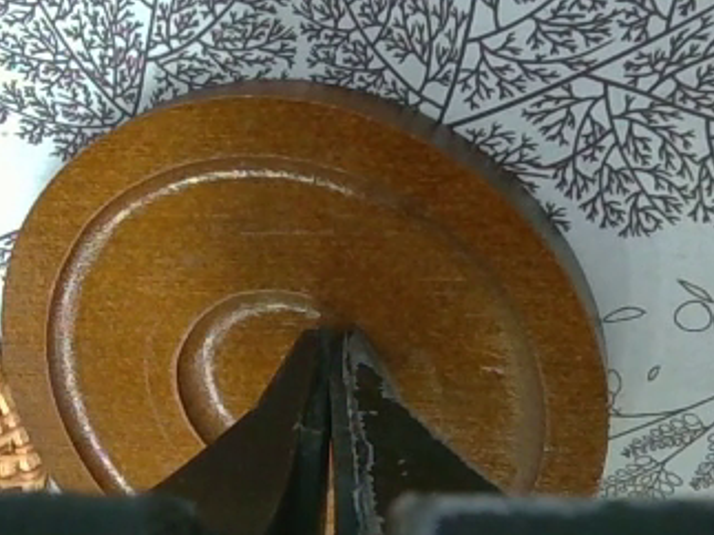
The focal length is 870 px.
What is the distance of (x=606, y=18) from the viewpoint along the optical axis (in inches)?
4.92

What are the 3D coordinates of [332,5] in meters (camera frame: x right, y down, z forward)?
(-0.004, -0.041, 0.133)

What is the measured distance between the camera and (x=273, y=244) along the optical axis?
0.14 meters

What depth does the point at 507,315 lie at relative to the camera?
136 mm

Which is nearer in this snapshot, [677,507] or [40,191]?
[677,507]

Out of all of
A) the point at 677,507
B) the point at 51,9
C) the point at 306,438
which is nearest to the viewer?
the point at 677,507

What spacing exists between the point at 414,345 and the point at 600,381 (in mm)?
30

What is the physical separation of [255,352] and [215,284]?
0.57 inches

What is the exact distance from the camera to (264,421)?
0.10 m

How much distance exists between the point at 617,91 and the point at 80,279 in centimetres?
9.5

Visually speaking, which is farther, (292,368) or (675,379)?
(675,379)

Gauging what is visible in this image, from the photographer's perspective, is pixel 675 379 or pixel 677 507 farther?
pixel 675 379

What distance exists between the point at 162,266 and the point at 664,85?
85 mm

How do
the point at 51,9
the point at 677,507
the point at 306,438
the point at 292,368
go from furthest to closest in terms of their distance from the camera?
the point at 51,9 > the point at 292,368 > the point at 306,438 > the point at 677,507

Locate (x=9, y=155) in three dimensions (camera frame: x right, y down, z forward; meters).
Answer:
(-0.064, -0.021, 0.157)

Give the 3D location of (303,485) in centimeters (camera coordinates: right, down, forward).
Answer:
(-0.5, 2.1, 8.3)

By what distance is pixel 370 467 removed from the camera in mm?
88

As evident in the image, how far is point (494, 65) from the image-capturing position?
5.16 inches

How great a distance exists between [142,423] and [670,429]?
9.5 cm

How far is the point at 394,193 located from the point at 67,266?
61 millimetres

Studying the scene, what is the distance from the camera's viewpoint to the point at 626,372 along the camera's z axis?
14.7 cm

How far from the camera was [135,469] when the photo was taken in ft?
0.55

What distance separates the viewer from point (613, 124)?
131 millimetres
